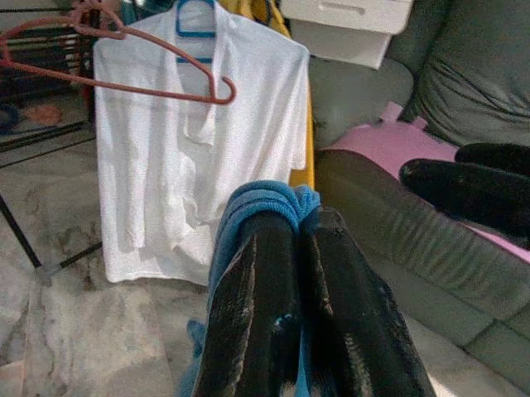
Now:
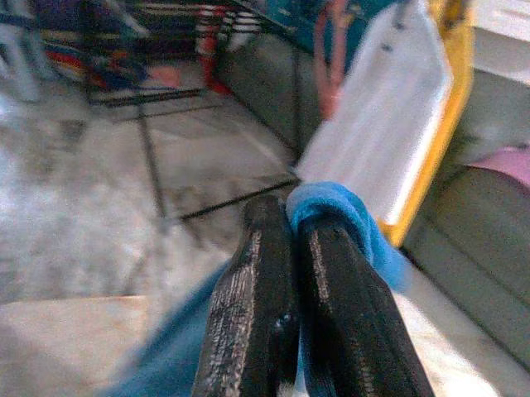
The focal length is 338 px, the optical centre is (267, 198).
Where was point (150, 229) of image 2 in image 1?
[27, 284]
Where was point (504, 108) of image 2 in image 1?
[343, 91]
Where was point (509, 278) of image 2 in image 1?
[382, 245]
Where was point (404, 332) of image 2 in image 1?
on the gripper
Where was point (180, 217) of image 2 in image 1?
[64, 263]
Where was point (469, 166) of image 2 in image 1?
[326, 150]
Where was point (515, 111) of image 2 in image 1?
[354, 92]
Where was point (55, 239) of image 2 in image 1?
out of view
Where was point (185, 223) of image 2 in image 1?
[69, 268]
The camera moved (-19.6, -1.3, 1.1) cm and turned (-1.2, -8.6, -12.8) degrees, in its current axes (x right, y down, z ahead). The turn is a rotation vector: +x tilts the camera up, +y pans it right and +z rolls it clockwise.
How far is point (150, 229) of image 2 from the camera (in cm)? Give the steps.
Same point in image 1: (27, 284)
Lens distortion: small
Corrected for the turn = (27, 284) rotated by (1.2, 8.6, 12.8) degrees = (86, 224)
Parallax in x = 86 - 150 = -64 px
Pixels from centre = 86 - 267 = -181 px
Depth = (focal length · move right - pixels from centre · move ahead) / parallax = (338 · (-19.6) - (-181) · 1.1) / (-64) = (-6624.8 - (-199.1)) / (-64) = -6425.7 / (-64) = 100.4 cm
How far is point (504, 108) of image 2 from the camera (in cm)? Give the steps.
Same point in image 1: (343, 91)
Lens distortion: small
Corrected for the turn = (343, 91) rotated by (1.2, 8.6, 12.8) degrees = (423, 104)
Parallax in x = 423 - 504 = -81 px
Pixels from centre = 423 - 267 = 156 px
Depth = (focal length · move right - pixels from centre · move ahead) / parallax = (338 · (-19.6) - 156 · 1.1) / (-81) = (-6624.8 - 171.6) / (-81) = -6796.4 / (-81) = 83.9 cm
